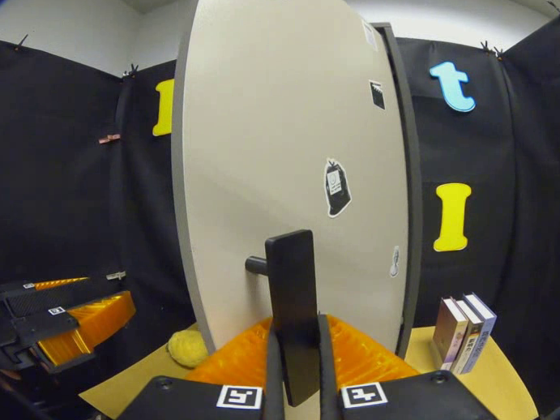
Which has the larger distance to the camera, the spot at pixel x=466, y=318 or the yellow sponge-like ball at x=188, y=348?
The yellow sponge-like ball at x=188, y=348
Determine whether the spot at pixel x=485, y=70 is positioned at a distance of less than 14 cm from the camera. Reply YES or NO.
NO
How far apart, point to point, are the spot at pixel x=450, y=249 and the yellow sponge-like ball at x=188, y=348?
27.0 cm
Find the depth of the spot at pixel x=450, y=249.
23.2 cm
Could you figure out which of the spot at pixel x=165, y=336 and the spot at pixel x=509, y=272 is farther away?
The spot at pixel x=165, y=336
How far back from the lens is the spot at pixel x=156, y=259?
94.9 cm
